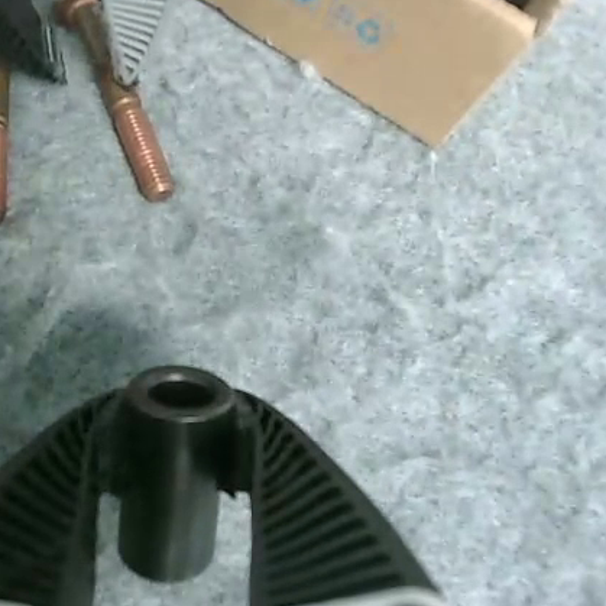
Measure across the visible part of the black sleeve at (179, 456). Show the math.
True size ≈ 3.8 cm
Edge pixels: (168, 582), (188, 368)
Apparent size = √((188 - 168)² + (582 - 368)²) = 215 px
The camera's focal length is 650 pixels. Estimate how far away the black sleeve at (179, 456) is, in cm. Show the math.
Distance = focal length · true size / apparent size = 650 · 3.8 / 215 = 11.5 cm
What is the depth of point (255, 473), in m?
0.102
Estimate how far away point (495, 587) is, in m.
0.158
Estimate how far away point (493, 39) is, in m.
0.171
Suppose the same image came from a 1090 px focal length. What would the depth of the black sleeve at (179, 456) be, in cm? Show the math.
Distance = focal length · true size / apparent size = 1090 · 3.8 / 215 = 19.3 cm
